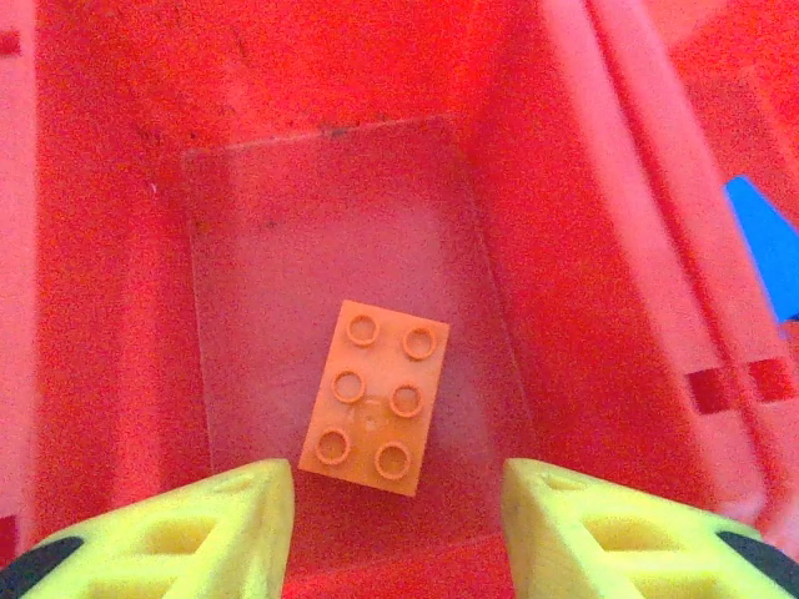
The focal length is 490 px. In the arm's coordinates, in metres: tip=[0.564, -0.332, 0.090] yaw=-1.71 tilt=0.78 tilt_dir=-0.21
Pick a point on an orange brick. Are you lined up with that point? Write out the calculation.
Orange brick: pixel (376, 398)
Where the gripper would land if lowered vertically: (387, 481)
Gap right in the image ~ -0.003 m
Gap up in the image ~ 0.021 m
Image right, in the arm's axes = (cos(yaw), sin(yaw)) = (cos(-1.71), sin(-1.71)) = (-0.139, -0.990)
Image up, in the arm's axes = (-sin(yaw), cos(yaw)) = (0.990, -0.139)
Move = gap right * image right + gap up * image up = -0.003 * (-0.139, -0.990) + 0.021 * (0.990, -0.139) = (0.021, 0.000) m
New position = tip + move = (0.564, -0.332) + (0.021, 0.000) = (0.585, -0.332) m
Length of the move = sqrt(0.021**2 + 0.000**2) = 0.021 m
Lined up (within 0.02 m)? 0.021 >= 0.02, so no
